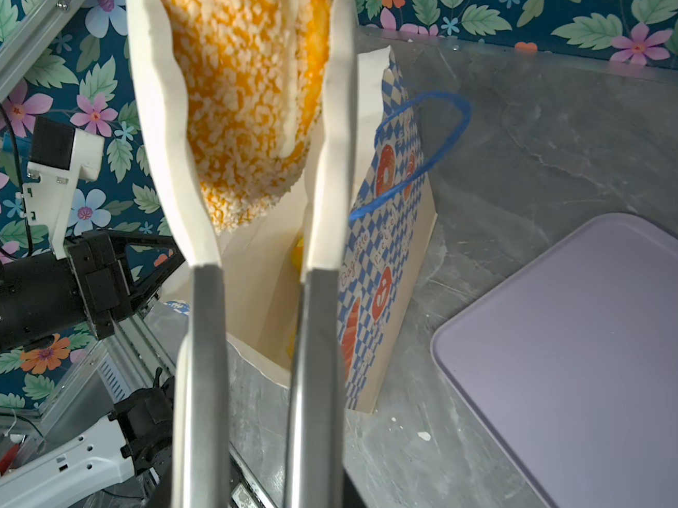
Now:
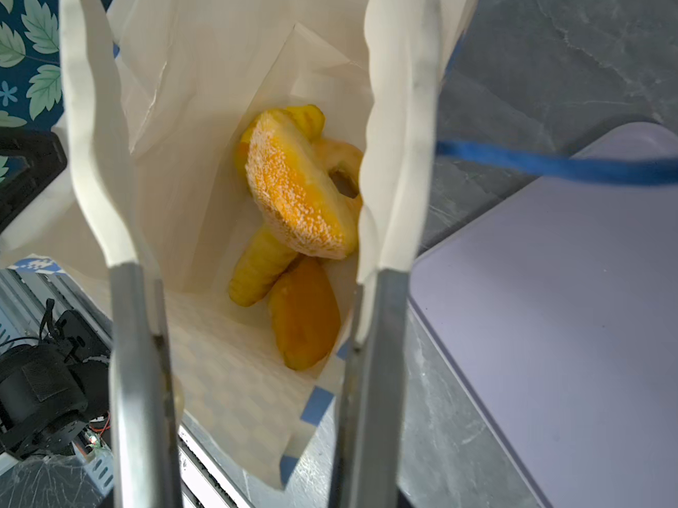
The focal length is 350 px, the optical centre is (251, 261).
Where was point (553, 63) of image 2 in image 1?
[533, 177]
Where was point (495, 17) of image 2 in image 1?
[482, 152]
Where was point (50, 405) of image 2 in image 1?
[160, 428]
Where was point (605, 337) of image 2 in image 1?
[626, 392]
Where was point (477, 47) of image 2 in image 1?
[471, 173]
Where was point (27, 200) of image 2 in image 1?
[176, 266]
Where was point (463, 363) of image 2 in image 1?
[493, 418]
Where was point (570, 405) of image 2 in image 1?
[605, 459]
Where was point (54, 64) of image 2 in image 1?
hidden
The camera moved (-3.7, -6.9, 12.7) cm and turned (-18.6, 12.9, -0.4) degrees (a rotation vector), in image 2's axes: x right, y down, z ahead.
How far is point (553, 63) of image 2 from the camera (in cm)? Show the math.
Same point in image 1: (533, 177)
Lens distortion: small, but non-square pixels can throw off triangulation
Depth ~ 35.5 cm
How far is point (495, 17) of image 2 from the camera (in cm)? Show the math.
Same point in image 1: (482, 152)
Lens distortion: small, but non-square pixels can throw off triangulation
Depth ~ 37.4 cm
